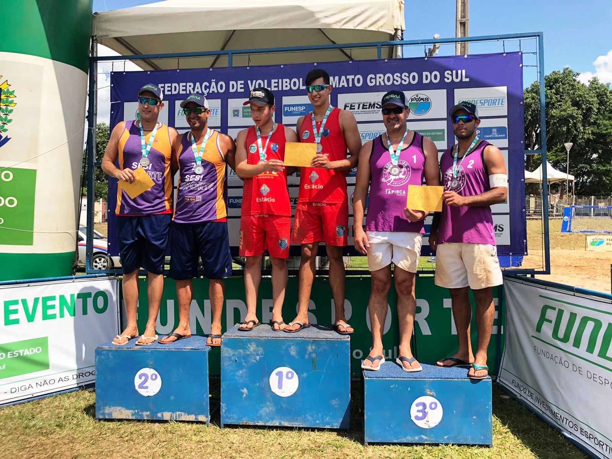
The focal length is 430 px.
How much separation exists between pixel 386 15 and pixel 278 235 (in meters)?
2.68

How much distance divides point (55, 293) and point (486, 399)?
368 cm

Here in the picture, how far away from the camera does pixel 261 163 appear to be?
3406 mm

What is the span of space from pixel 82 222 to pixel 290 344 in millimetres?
18112

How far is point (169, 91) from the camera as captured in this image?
178 inches

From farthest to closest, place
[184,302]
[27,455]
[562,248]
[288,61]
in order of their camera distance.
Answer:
1. [562,248]
2. [288,61]
3. [184,302]
4. [27,455]

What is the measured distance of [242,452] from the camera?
9.33ft

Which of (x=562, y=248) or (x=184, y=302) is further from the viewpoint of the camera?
(x=562, y=248)

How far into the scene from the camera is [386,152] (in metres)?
3.28

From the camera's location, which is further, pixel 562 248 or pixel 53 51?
pixel 562 248

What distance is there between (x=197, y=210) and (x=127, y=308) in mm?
1087

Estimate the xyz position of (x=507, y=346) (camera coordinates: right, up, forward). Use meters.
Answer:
(1.87, -1.09, 3.96)

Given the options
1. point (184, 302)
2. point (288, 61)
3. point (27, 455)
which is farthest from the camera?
point (288, 61)

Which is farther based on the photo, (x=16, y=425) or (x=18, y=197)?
(x=18, y=197)

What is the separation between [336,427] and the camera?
3.12 meters

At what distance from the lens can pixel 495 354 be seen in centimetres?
408

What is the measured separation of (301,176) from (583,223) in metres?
23.7

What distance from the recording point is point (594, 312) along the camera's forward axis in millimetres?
2762

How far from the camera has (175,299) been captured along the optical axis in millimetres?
4316

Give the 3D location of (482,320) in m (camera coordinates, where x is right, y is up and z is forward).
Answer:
(1.32, -0.68, 3.18)

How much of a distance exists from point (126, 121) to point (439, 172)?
2649 millimetres

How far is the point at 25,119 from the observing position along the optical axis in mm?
4047

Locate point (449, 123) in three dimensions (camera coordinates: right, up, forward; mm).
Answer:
(1423, 1052, 4227)
